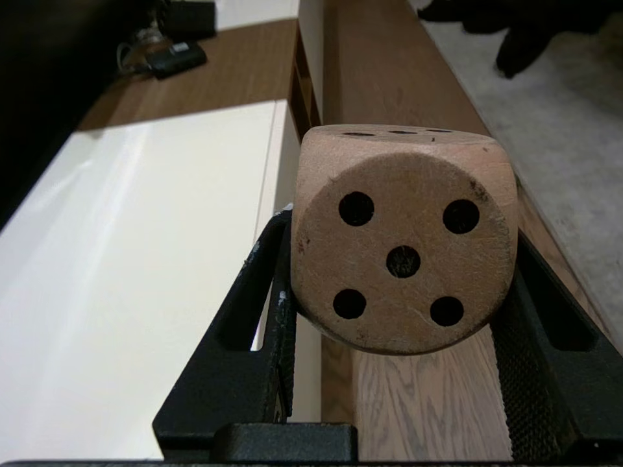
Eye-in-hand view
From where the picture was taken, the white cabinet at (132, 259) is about 49.6 cm away.
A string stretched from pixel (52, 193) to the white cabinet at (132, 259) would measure 21.6 cm.
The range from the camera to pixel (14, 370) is 43.2 cm.
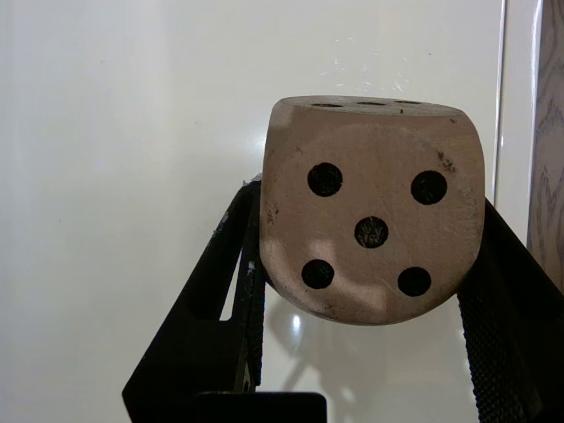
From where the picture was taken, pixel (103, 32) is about 25.5 cm away.
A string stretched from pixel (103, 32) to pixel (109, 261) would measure 13.9 cm.
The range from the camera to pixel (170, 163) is 25.8 cm.
